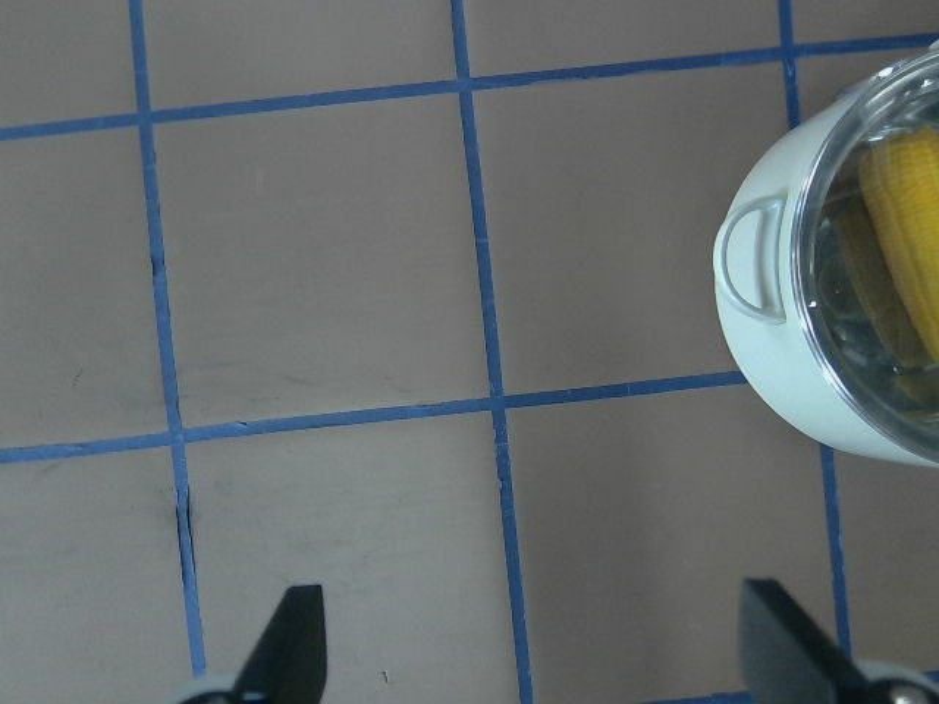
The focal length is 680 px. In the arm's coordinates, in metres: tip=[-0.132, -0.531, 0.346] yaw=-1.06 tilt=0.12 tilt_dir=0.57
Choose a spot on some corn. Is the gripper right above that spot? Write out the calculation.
Corn: pixel (898, 175)
Going straight down, the gripper lands at: (494, 439)
Gap right in the picture ≈ 0.247 m
Gap up in the picture ≈ 0.169 m
Picture right, in the arm's axes = (cos(yaw), sin(yaw)) = (cos(-1.06), sin(-1.06)) = (0.489, -0.872)
Picture up, in the arm's axes = (-sin(yaw), cos(yaw)) = (0.872, 0.489)
Move = gap right × picture right + gap up × picture up = 0.247 × (0.489, -0.872) + 0.169 × (0.872, 0.489) = (0.268, -0.133) m
Target = tip + move = (-0.132, -0.531) + (0.268, -0.133) = (0.136, -0.664) m
Length of the move = √(0.268² + (-0.133)²) = 0.299 m
Lined up (within 0.02 m)? 0.299 ≥ 0.02, so no
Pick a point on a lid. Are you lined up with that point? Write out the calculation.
Lid: pixel (866, 248)
Going straight down, the gripper lands at: (494, 439)
Gap right in the picture ≈ 0.244 m
Gap up in the picture ≈ 0.129 m
Picture right, in the arm's axes = (cos(yaw), sin(yaw)) = (cos(-1.06), sin(-1.06)) = (0.489, -0.872)
Picture up, in the arm's axes = (-sin(yaw), cos(yaw)) = (0.872, 0.489)
Move = gap right × picture right + gap up × picture up = 0.244 × (0.489, -0.872) + 0.129 × (0.872, 0.489) = (0.232, -0.150) m
Target = tip + move = (-0.132, -0.531) + (0.232, -0.150) = (0.100, -0.681) m
Length of the move = √(0.232² + (-0.150)²) = 0.276 m
Lined up (within 0.02 m)? 0.276 ≥ 0.02, so no
